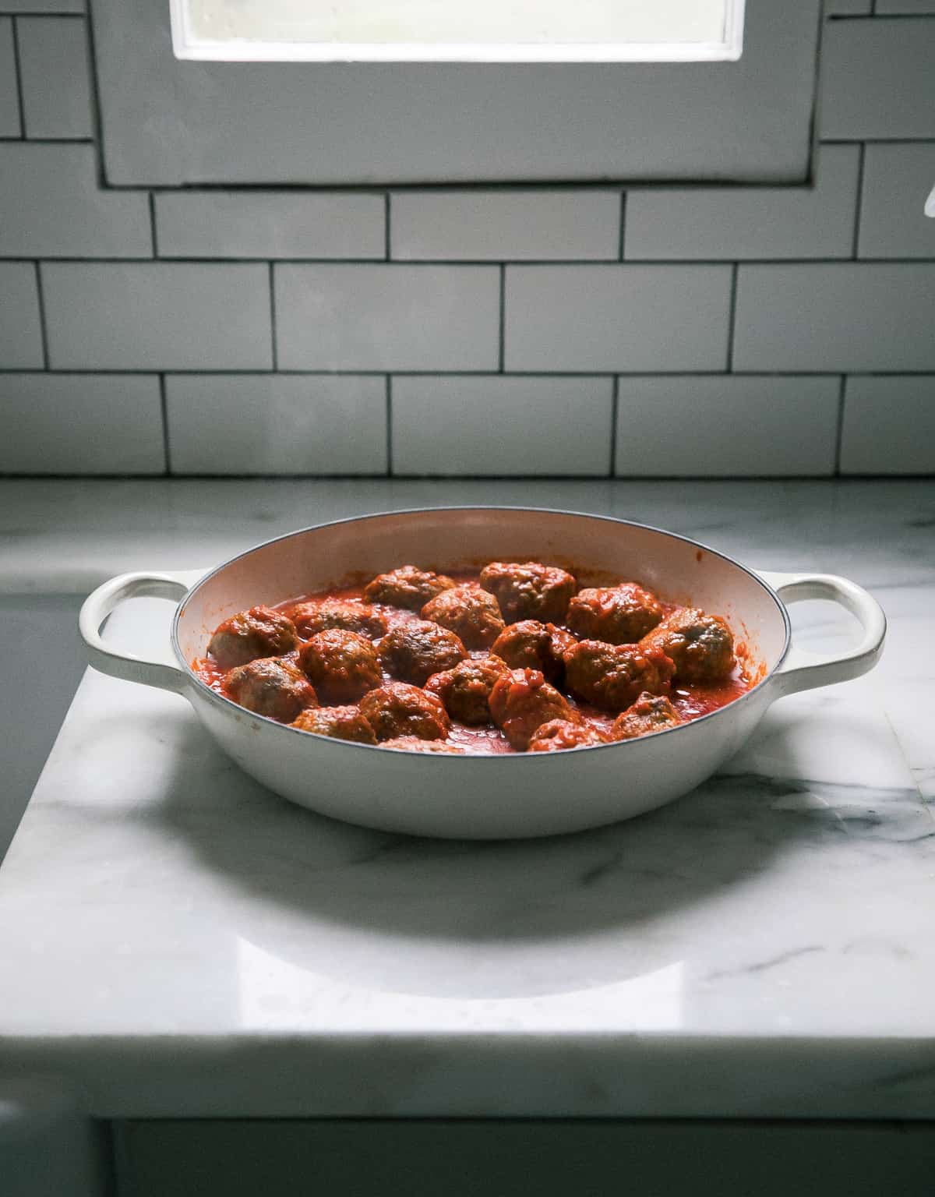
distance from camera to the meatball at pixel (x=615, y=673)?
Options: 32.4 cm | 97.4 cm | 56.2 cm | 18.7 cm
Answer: 97.4 cm
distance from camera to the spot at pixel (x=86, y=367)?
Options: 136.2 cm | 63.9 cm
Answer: 136.2 cm
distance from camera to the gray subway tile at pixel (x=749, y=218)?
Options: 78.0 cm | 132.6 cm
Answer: 132.6 cm
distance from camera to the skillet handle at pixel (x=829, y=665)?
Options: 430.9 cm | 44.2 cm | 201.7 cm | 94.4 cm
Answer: 94.4 cm
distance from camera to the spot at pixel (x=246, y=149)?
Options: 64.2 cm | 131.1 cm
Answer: 131.1 cm
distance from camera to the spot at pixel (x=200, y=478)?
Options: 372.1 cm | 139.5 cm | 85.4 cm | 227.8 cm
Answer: 139.5 cm
